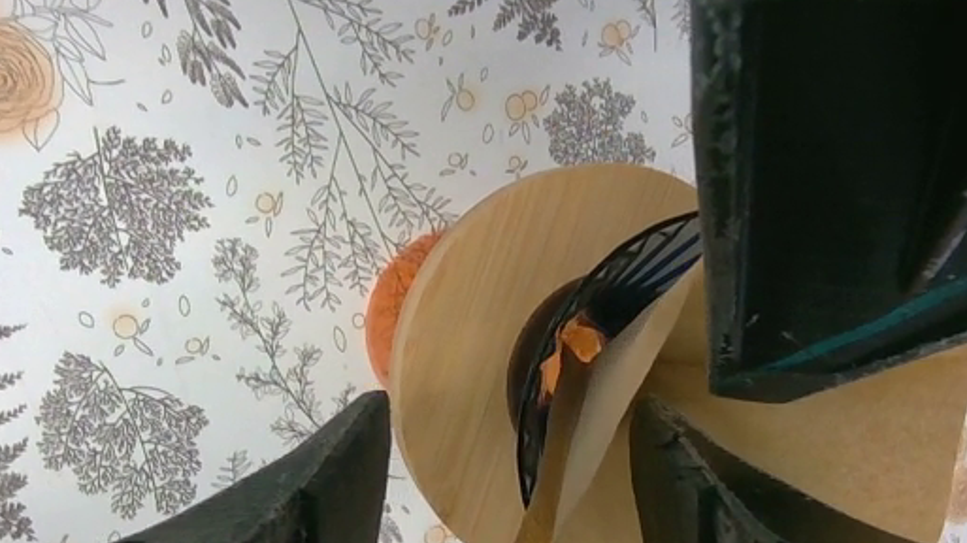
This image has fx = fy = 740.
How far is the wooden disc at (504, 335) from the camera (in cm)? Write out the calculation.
Actual size ≈ 9.7 cm
Endpoints: (422, 491), (595, 166)
Size in pixels = √((595 - 422)² + (491 - 166)²) = 368 px
Distance = focal length · actual size / size in pixels = 740 · 9.7 / 368 = 19.5 cm
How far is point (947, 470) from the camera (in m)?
0.153
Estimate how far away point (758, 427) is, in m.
0.159
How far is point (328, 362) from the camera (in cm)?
31.9
